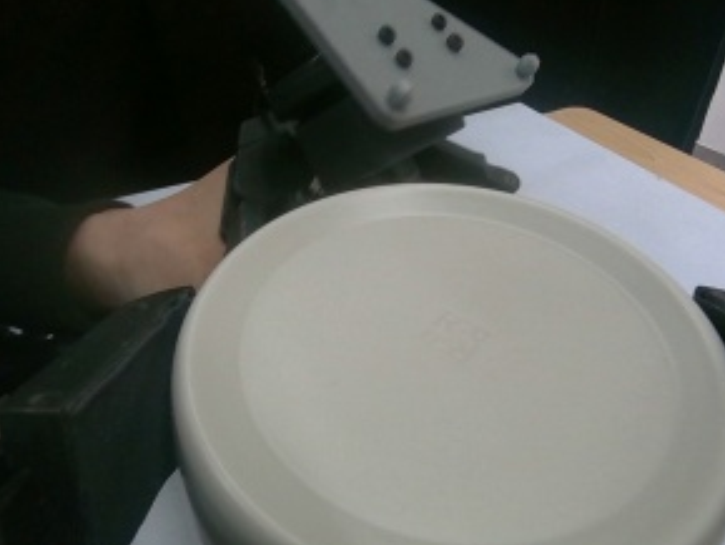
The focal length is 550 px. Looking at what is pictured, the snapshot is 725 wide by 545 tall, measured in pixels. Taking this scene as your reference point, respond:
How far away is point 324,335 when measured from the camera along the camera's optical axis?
8.0 centimetres

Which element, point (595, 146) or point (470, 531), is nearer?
point (470, 531)

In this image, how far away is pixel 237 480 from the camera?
64mm

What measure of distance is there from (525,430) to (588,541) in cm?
1.5

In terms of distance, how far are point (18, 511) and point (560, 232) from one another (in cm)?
8.7

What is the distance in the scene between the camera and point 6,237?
239mm

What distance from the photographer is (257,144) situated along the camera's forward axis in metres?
0.163

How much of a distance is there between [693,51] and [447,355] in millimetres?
1326

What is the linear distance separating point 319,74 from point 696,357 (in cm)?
11.7

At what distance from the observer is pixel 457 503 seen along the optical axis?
6.4cm

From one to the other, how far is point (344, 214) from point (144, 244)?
0.140 meters

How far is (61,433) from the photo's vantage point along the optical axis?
61 millimetres

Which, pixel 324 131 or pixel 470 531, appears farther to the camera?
pixel 324 131

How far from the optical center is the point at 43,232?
0.237 meters

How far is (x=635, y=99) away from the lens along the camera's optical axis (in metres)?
1.158

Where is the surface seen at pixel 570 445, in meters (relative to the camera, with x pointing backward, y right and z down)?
(-0.069, 0.027, 0.022)

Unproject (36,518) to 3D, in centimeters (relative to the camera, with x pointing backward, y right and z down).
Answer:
(-6.2, -3.6, 2.8)

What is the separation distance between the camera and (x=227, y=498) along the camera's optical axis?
0.063m

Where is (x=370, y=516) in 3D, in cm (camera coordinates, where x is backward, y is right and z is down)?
(-6.2, 0.1, 2.8)

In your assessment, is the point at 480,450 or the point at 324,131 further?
the point at 324,131

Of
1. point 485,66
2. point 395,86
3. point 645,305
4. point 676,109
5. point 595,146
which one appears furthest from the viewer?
point 676,109

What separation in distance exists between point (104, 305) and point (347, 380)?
187 millimetres

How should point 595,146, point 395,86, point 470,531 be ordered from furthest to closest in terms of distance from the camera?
point 595,146 > point 395,86 > point 470,531
